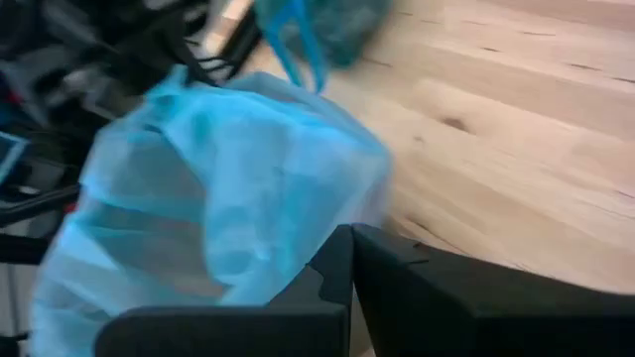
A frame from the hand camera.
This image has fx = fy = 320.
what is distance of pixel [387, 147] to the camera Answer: 15.7 inches
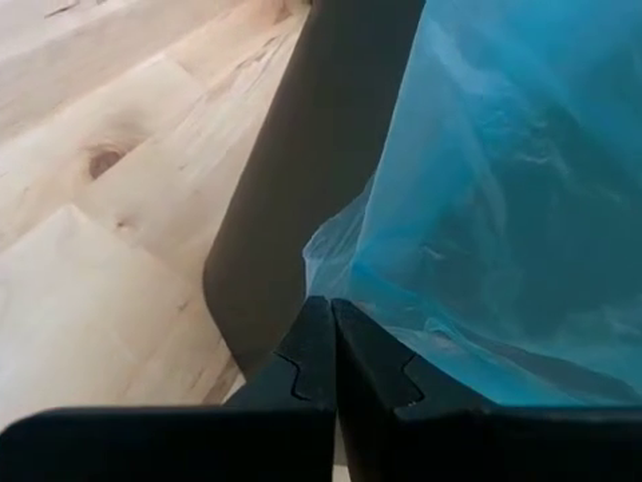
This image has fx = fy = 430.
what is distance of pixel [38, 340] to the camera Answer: 7.5 inches
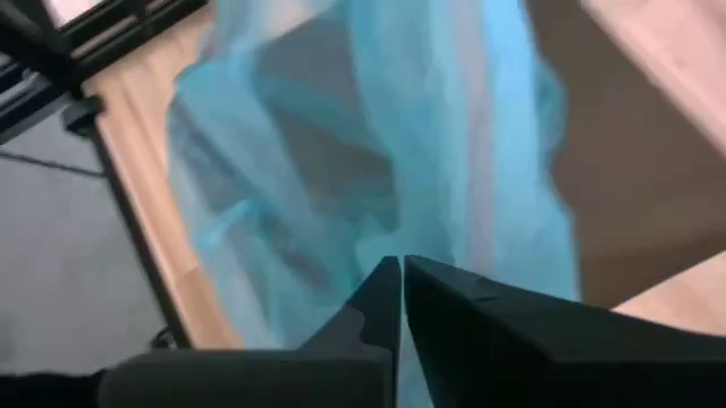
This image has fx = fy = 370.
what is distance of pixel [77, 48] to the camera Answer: 18.9 inches
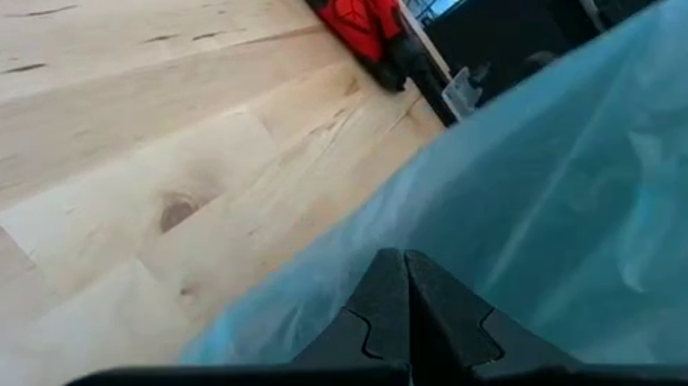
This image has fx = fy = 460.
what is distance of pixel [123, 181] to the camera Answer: 9.2 inches
